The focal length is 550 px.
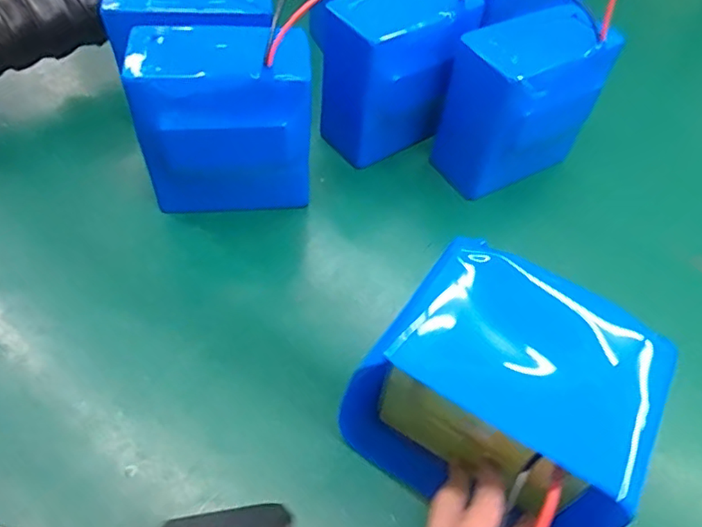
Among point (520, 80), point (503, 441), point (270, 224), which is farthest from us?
point (270, 224)

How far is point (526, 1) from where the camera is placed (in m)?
0.55

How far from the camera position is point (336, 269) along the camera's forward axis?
0.50 meters

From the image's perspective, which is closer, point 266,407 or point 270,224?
point 266,407

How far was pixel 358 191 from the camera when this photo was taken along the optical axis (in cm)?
56.9

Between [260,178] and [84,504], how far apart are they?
279 millimetres

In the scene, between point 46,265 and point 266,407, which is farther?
point 46,265

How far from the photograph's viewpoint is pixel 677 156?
0.64m

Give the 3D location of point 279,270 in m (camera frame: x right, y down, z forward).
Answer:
(-0.064, 0.006, 0.498)

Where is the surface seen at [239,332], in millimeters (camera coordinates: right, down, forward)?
(-92, 57, 455)

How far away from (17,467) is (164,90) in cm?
28.5

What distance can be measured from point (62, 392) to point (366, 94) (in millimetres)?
357

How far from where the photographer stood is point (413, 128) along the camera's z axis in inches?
22.60

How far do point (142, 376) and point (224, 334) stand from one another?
0.07 metres

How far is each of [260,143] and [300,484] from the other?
10.45 inches

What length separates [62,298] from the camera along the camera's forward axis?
0.46 m

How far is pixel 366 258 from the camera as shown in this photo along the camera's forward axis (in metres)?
0.52

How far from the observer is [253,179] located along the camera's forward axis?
1.593 feet

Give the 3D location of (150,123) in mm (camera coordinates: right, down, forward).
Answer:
(-156, -109, 436)

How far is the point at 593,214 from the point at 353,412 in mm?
332

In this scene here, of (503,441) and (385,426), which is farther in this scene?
(385,426)

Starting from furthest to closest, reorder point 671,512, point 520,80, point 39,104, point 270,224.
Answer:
point 39,104 → point 270,224 → point 520,80 → point 671,512

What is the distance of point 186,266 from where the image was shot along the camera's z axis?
0.49 m
